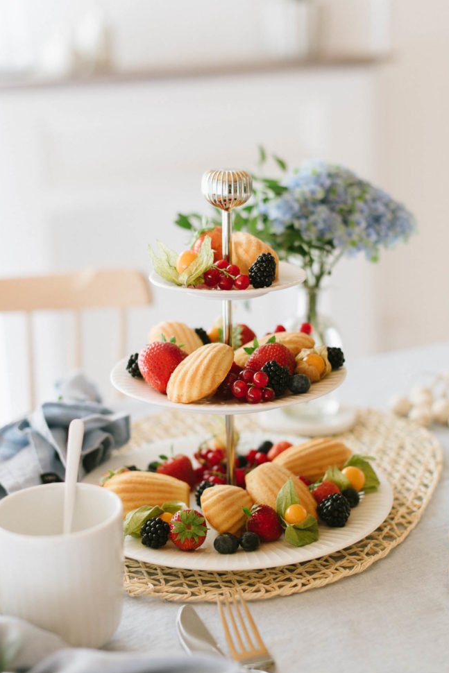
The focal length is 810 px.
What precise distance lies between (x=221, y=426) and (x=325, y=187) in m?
0.42

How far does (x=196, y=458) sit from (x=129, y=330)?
2.04m

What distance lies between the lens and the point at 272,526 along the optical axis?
2.99 feet

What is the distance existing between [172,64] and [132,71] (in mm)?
272

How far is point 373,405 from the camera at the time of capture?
1.43 metres

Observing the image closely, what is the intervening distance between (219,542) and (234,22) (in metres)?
2.60

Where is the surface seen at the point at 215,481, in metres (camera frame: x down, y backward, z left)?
(0.19, -1.04, 0.01)

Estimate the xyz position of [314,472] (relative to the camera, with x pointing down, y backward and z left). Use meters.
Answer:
(0.18, -1.04, -0.12)

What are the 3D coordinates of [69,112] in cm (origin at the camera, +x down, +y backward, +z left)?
(-78, -281, 54)

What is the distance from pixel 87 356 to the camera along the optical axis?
3106mm

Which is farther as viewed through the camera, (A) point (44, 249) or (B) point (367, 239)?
(A) point (44, 249)

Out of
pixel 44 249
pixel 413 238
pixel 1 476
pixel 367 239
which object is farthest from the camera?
pixel 413 238

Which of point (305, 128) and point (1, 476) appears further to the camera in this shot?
point (305, 128)

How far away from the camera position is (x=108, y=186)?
9.63ft

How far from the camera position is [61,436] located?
110 centimetres

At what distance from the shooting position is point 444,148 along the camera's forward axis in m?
3.36

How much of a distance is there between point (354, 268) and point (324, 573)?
94.1 inches

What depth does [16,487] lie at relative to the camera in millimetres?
1073

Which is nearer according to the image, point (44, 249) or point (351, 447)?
point (351, 447)

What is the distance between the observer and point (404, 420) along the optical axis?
134cm

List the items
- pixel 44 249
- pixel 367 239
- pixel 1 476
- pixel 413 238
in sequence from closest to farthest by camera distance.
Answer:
pixel 1 476 → pixel 367 239 → pixel 44 249 → pixel 413 238

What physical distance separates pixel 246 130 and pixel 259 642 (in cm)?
248

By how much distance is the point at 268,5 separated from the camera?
298 centimetres
